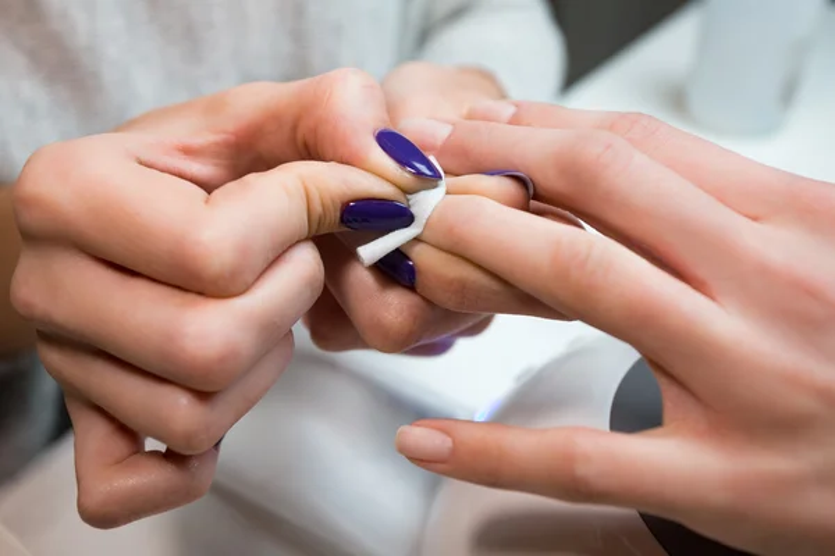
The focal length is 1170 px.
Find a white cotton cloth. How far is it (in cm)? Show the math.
Location: (411, 232)
Edge pixels: (366, 266), (446, 177)
Size in pixels = √((446 − 366)² + (266 − 177)²) = 120 px
Real size ≈ 2.6 cm
Distance from the camera = focal length × real size / size in pixels = 1170 × 2.6 / 120 = 25.4 cm
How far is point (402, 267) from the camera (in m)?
0.26
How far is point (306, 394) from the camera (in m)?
0.31
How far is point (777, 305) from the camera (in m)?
0.21
